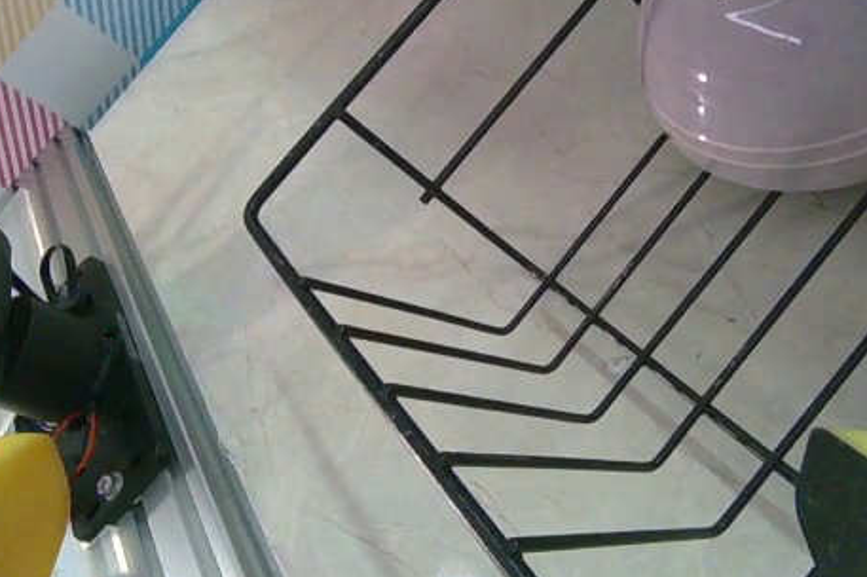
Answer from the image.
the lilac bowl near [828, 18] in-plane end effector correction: Right 11.0 cm, up 2.5 cm
